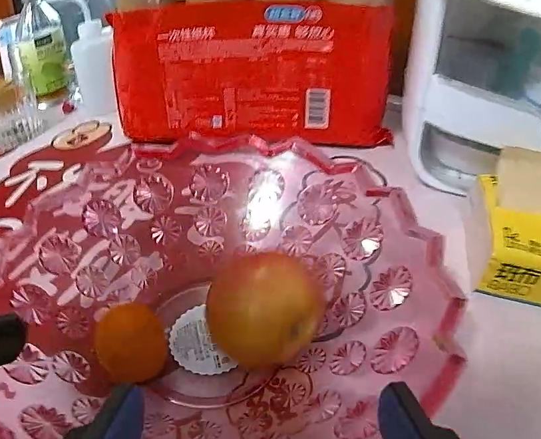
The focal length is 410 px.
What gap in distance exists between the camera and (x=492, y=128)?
0.29 m

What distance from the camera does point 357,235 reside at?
258 mm

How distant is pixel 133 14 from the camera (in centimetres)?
33.3

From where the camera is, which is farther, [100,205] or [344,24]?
[344,24]

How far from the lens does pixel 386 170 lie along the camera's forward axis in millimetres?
388

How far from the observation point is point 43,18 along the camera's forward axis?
0.47 metres

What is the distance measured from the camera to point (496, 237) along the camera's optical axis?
0.25m

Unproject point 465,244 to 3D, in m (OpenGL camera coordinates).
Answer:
(0.162, -0.016, -0.312)

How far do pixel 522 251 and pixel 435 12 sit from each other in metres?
0.19

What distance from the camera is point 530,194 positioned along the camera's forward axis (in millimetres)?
259

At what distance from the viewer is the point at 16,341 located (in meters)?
0.12

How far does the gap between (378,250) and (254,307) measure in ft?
0.31

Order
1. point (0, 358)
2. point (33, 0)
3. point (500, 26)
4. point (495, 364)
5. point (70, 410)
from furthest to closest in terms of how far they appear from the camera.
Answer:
1. point (33, 0)
2. point (500, 26)
3. point (495, 364)
4. point (70, 410)
5. point (0, 358)

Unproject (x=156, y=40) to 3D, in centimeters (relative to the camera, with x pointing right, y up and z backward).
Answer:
(-10.5, 17.2, -34.7)

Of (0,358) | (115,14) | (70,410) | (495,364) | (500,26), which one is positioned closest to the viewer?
(0,358)

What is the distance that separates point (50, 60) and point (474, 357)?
24.12 inches

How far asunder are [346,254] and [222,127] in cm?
20.8

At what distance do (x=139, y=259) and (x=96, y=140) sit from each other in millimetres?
233

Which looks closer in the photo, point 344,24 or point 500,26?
point 500,26

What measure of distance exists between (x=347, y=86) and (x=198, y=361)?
0.925ft

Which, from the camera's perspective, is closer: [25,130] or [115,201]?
[115,201]

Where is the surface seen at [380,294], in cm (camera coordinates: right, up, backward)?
(6.4, -4.2, -22.7)

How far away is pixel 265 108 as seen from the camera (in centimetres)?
38.9
